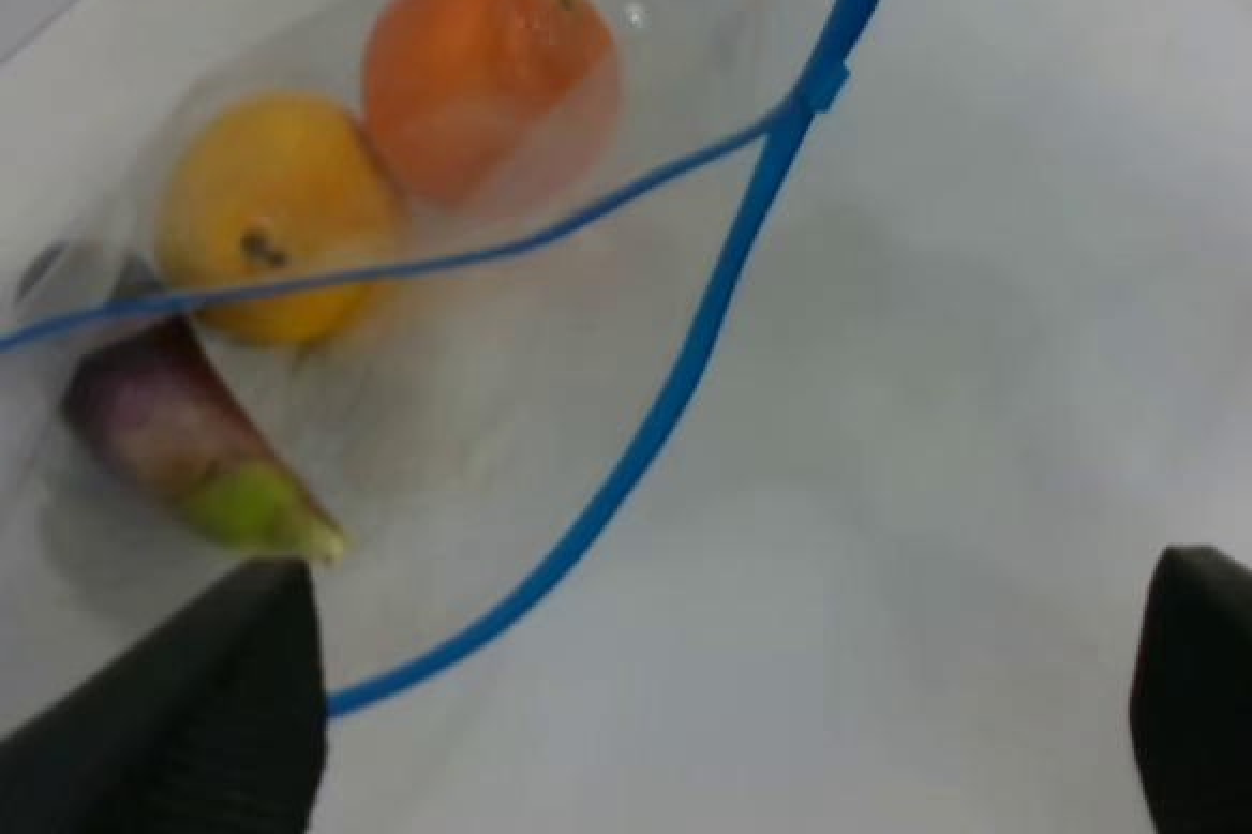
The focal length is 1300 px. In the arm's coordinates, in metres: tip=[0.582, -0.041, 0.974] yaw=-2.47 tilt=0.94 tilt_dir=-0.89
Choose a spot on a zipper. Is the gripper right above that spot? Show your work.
Zipper: pixel (717, 320)
Going straight down, the gripper lands: below the image
Offset right in the image ≈ 0.000 m
Offset up in the image ≈ 0.171 m
Image right, in the arm's axes = (cos(yaw), sin(yaw)) = (cos(-2.47), sin(-2.47)) = (-0.783, -0.622)
Image up, in the arm's axes = (-sin(yaw), cos(yaw)) = (0.622, -0.783)
Move = offset right × image right + offset up × image up = 0.000 × (-0.783, -0.622) + 0.171 × (0.622, -0.783) = (0.106, -0.134) m
Target = tip + move = (0.582, -0.041) + (0.106, -0.134) = (0.688, -0.175) m
Length of the move = √(0.106² + (-0.134)²) = 0.171 m
Lined up (within 0.02 m)? 0.171 ≥ 0.02, so no
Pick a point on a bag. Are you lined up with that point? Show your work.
Bag: pixel (642, 61)
Going straight down, the gripper lands: below the image
Offset right in the image ≈ -0.025 m
Offset up in the image ≈ 0.279 m
Image right, in the arm's axes = (cos(yaw), sin(yaw)) = (cos(-2.47), sin(-2.47)) = (-0.783, -0.622)
Image up, in the arm's axes = (-sin(yaw), cos(yaw)) = (0.622, -0.783)
Move = offset right × image right + offset up × image up = -0.025 × (-0.783, -0.622) + 0.279 × (0.622, -0.783) = (0.193, -0.203) m
Target = tip + move = (0.582, -0.041) + (0.193, -0.203) = (0.775, -0.244) m
Length of the move = √(0.193² + (-0.203)²) = 0.280 m
Lined up (within 0.02 m)? 0.280 ≥ 0.02, so no
